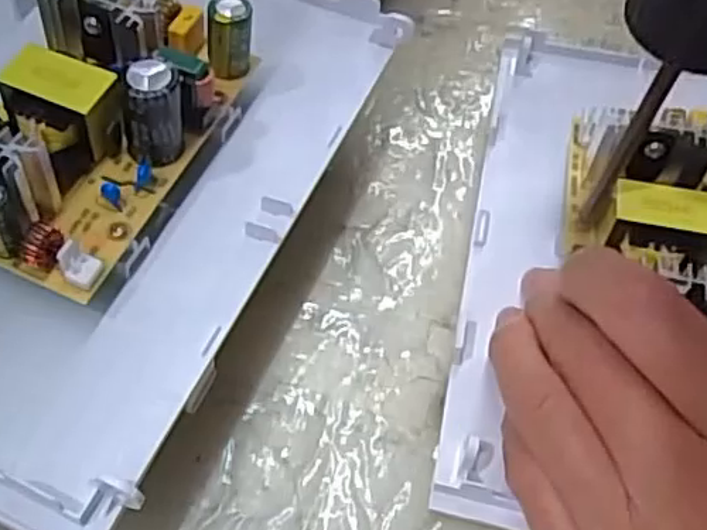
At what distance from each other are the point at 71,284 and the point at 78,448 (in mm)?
40

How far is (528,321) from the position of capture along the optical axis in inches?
9.65

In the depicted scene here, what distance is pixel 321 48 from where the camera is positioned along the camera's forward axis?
0.902 ft

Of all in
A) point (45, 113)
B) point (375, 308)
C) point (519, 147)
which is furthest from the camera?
point (519, 147)

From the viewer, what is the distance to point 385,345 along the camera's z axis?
0.259 metres

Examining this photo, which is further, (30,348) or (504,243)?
(504,243)

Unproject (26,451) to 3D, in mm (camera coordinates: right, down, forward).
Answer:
(-77, 44, 184)

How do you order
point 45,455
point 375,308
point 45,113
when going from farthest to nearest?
point 375,308 > point 45,113 > point 45,455

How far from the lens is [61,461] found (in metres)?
0.184

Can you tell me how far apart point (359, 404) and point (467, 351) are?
1.52 inches

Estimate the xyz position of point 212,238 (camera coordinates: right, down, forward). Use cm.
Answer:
(-3.9, -0.7, 22.3)

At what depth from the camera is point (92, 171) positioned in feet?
0.720

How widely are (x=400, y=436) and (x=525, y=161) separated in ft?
0.396

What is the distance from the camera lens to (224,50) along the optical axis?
23.7 cm

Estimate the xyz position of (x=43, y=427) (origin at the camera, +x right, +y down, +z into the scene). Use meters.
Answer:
(-0.075, 0.039, 0.189)

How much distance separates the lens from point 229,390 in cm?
24.3

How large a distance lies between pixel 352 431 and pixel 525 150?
13.1 centimetres

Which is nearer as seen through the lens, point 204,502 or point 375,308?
point 204,502

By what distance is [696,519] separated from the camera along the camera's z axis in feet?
0.609

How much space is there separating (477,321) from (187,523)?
109 millimetres

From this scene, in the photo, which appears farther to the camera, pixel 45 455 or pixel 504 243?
pixel 504 243

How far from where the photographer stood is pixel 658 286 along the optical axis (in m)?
0.200

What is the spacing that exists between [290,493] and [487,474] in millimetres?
55
